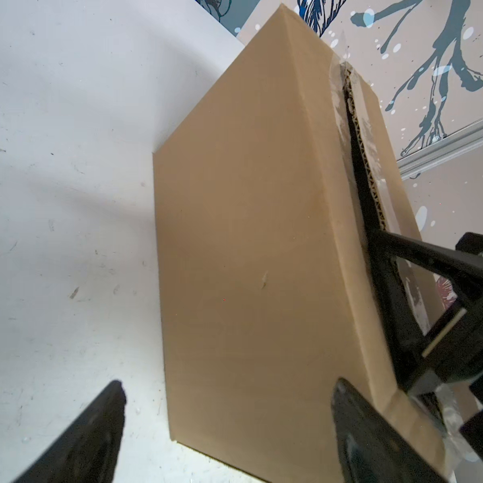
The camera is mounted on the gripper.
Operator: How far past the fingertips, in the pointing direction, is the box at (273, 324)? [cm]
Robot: Around 4.2 centimetres
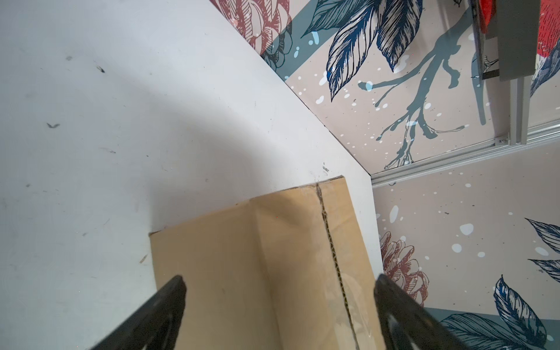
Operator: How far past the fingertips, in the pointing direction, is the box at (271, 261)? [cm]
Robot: Around 0.9 centimetres
